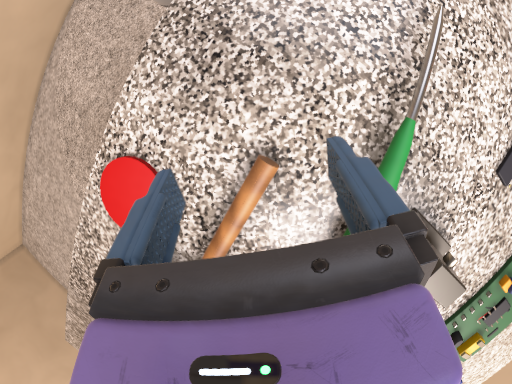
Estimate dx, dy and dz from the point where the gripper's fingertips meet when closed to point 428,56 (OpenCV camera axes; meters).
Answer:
(0.151, -0.104, 0.005)

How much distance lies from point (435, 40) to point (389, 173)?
0.13 metres

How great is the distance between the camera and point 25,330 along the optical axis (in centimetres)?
107.9

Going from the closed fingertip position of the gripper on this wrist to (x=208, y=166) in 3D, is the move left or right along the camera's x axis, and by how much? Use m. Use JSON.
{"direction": "left", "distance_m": 0.046}

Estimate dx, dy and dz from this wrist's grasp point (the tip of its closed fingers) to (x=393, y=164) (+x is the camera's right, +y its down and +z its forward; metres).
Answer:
(0.120, -0.011, 0.037)

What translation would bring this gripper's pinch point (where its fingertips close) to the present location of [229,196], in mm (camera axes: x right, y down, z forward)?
(-25, 17, 108)

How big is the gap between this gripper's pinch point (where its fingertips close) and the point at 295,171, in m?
0.10

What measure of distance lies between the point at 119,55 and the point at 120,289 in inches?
47.40

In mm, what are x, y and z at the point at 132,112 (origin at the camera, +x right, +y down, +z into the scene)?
(-136, -88, 244)

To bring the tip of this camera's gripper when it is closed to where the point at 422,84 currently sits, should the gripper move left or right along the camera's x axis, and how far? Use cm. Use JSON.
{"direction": "right", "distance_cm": 14.5}

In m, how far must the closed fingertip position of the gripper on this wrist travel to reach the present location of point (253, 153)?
0.09

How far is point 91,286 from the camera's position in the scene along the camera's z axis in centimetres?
36.7

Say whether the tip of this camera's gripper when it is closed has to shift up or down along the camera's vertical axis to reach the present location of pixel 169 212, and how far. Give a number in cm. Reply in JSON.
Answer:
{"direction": "down", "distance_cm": 2.4}

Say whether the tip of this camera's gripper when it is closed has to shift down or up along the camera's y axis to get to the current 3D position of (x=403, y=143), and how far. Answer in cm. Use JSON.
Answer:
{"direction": "up", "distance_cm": 2.9}

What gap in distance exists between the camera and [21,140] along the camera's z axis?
3.548ft

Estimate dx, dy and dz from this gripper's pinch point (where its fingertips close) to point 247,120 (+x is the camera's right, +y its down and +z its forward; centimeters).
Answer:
(-0.5, -5.5, 7.8)

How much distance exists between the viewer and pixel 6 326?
974 millimetres

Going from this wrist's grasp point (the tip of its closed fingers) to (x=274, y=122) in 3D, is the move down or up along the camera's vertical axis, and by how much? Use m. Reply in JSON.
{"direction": "up", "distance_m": 0.053}

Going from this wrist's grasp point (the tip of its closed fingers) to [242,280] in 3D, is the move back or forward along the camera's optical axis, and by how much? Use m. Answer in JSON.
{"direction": "back", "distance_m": 0.092}
